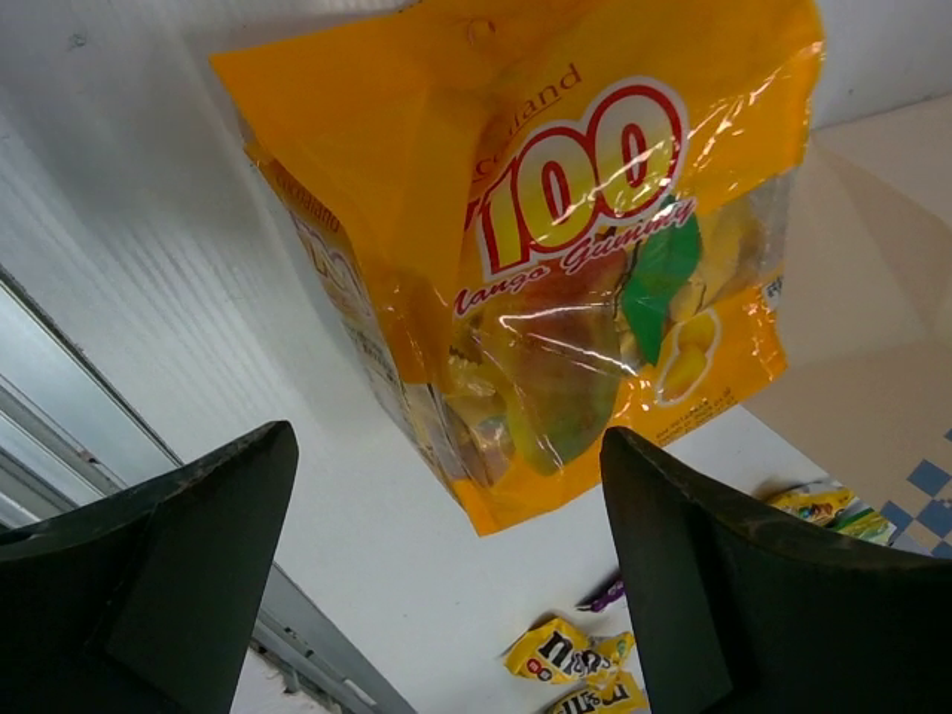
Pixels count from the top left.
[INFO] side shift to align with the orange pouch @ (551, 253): 0.025 metres right
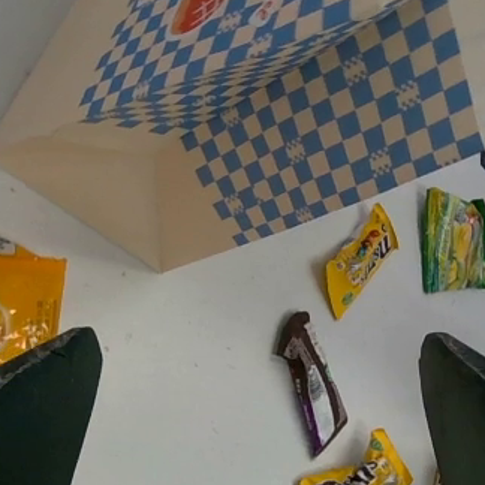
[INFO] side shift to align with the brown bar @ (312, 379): 0.035 metres right
